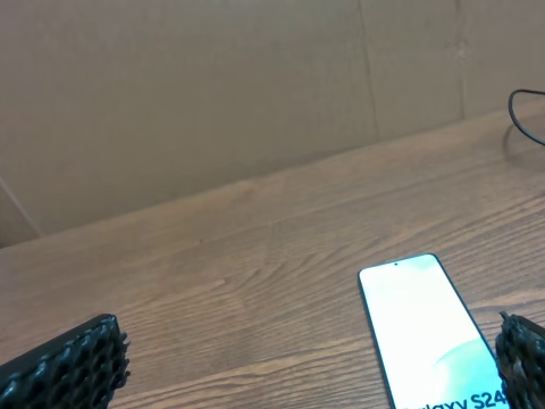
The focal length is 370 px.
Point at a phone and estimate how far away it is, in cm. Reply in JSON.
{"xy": [434, 352], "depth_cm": 25.9}
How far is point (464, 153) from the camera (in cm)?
51.6
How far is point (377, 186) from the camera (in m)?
0.495
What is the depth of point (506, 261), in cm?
32.5
